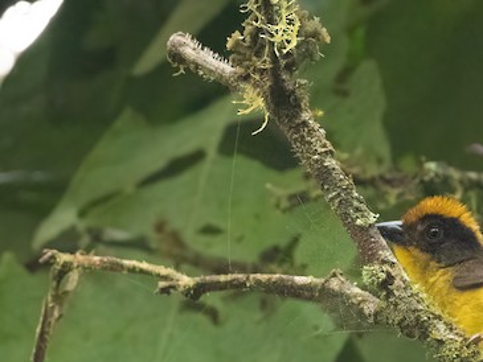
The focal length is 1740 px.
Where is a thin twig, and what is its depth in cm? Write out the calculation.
Position in the image: (229, 282)
Edges: (41, 258), (380, 303)
Size in the image = √((380 - 41)² + (303 - 258)²) = 342 px
Physical size ≈ 12.9 cm
Depth = focal length · physical size / size in the image = 1740 · 12.9 / 342 = 65.6 cm
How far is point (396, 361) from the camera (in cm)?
88.5
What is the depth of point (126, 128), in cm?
91.8
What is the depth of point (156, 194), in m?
0.89
